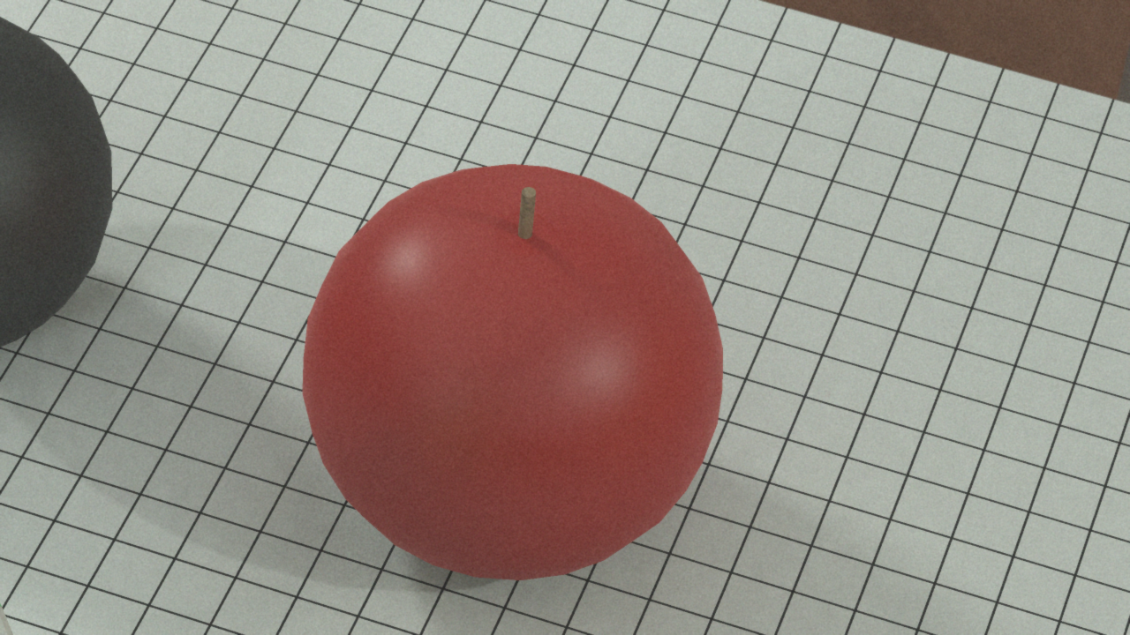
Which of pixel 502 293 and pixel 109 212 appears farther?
pixel 109 212

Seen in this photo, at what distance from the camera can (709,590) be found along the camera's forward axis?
72.3 centimetres

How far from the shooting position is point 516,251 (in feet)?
2.235

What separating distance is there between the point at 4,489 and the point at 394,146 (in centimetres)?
11.9

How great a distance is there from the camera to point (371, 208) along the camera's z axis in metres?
0.786

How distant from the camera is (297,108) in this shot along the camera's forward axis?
804mm

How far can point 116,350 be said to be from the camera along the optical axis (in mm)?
754

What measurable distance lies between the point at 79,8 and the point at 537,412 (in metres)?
0.194

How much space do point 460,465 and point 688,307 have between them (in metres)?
0.050

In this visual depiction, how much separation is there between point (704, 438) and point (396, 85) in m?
0.145

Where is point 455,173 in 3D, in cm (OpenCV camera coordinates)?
(-2.0, -2.6, 70.6)

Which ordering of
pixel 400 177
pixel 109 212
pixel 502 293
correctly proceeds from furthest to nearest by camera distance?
pixel 400 177 > pixel 109 212 > pixel 502 293

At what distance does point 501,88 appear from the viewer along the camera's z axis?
2.666 ft

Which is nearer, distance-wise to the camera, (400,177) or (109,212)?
(109,212)

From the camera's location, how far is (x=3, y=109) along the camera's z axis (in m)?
0.709

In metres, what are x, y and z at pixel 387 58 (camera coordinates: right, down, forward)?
(-0.037, -0.054, 0.817)

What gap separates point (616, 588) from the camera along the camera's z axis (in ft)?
2.366

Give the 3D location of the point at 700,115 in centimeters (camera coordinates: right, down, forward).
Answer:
(2.8, -4.2, 81.1)

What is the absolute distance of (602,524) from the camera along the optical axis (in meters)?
0.688

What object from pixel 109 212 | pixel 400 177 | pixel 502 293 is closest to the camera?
pixel 502 293

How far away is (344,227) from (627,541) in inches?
4.49

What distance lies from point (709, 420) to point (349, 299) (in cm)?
6.8

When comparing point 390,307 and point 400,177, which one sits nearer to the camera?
point 390,307
